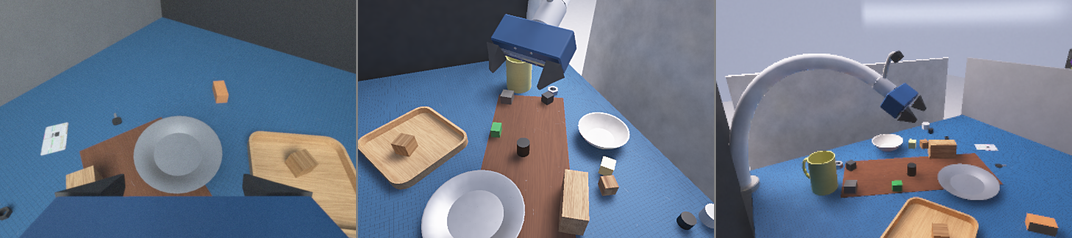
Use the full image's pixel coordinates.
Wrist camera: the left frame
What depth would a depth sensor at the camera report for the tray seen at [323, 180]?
approx. 395 millimetres
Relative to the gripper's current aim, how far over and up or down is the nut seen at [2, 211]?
left: 339 millimetres and down: 173 millimetres
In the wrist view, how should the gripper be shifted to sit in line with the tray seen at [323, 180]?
right: 282 millimetres and down: 135 millimetres
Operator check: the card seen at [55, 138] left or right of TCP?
left
